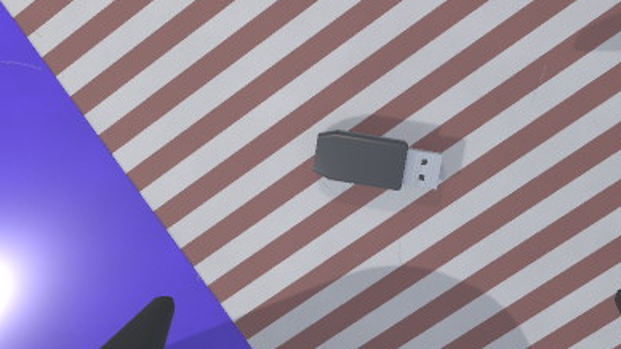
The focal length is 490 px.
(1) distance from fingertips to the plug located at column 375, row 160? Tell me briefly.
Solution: Measured from the fingertips, the plug located at column 375, row 160 is 3 in away.
